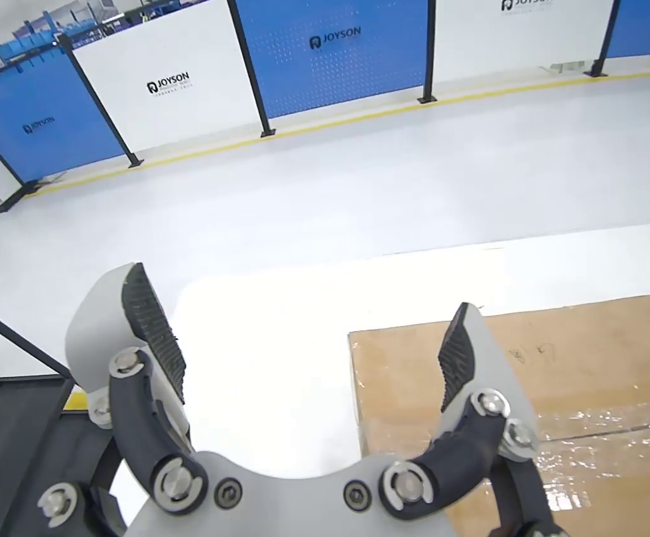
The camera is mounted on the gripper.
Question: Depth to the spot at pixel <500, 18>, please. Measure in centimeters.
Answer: 226.9

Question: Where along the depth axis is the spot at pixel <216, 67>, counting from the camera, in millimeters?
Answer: 2334

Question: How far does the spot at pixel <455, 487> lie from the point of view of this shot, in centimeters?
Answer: 6.3

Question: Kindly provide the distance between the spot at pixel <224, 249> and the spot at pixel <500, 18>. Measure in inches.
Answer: 101.0

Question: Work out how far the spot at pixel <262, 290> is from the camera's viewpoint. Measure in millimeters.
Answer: 595

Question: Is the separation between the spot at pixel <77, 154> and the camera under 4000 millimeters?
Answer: yes

